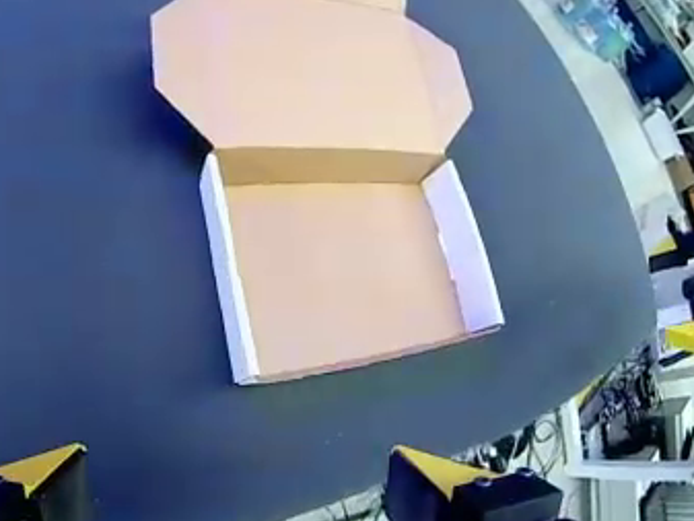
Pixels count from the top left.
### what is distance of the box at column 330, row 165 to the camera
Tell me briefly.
It's about 31 centimeters away.

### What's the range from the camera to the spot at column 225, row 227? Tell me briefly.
About 24 centimeters.

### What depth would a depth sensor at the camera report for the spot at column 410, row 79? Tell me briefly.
Estimated at 33 centimeters.

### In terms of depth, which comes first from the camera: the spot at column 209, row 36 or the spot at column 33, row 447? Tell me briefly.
The closer one is the spot at column 33, row 447.

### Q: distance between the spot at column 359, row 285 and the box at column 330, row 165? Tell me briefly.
~9 centimeters

